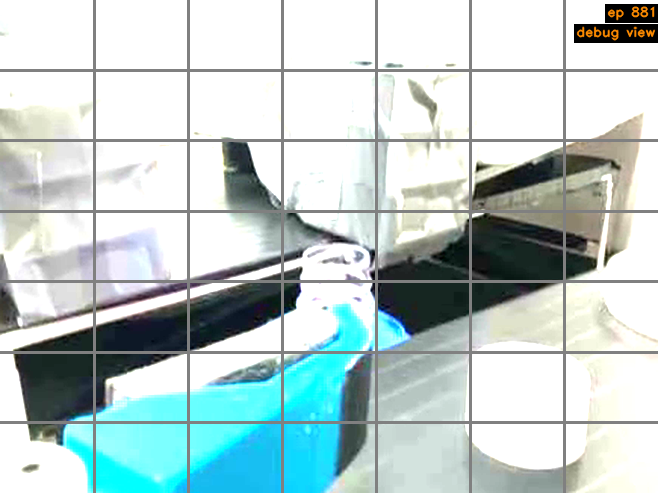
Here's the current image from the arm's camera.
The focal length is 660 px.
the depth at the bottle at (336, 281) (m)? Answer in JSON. {"estimate_m": 0.327}
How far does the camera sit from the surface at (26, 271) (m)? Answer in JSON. {"estimate_m": 0.321}
